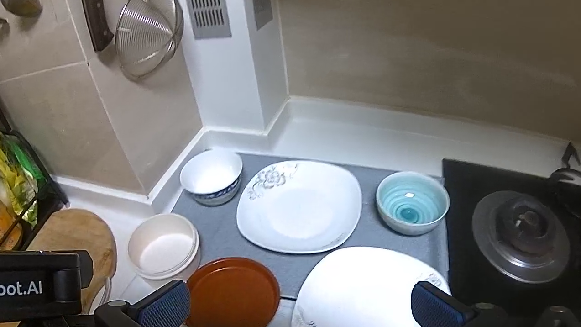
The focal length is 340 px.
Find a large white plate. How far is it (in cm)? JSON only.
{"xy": [297, 207], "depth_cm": 60.0}
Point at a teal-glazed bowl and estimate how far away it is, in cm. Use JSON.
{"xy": [414, 203], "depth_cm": 58.9}
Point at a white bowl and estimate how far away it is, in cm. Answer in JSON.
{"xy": [211, 176], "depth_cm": 60.6}
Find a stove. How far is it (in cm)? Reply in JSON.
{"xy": [525, 254], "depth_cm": 48.9}
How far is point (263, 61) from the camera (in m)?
0.62
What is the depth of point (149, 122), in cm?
54.1
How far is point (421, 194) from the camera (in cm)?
58.4
